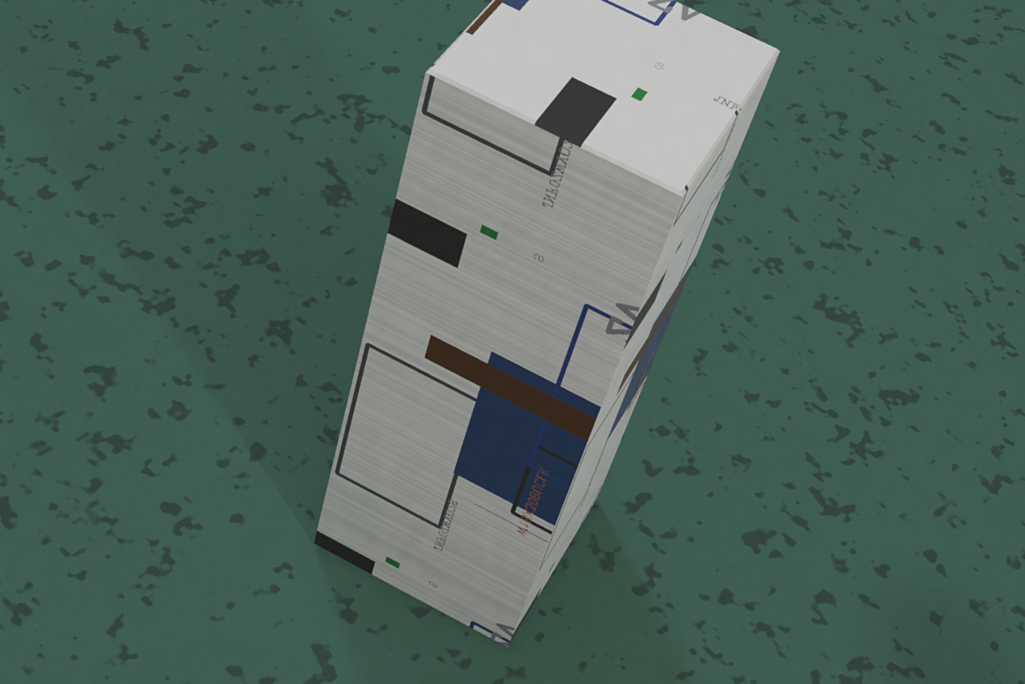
What's the depth to pixel (306, 598) in inches? Leave out the unit.
21.7
Give me the range from the camera to pixel (529, 599). Give it in inches. Leave out the unit.
21.5
depth of the box near (529, 288)
Give it in inches. Leave out the unit.
18.1
Is pixel (796, 410) at a shallower depth than pixel (568, 294)? True or false?
False
Is pixel (1017, 33) located more distant from the camera compared to pixel (510, 472)? True or false?
True
How far back from the lens is pixel (576, 332) in inches? Leave out the unit.
18.2
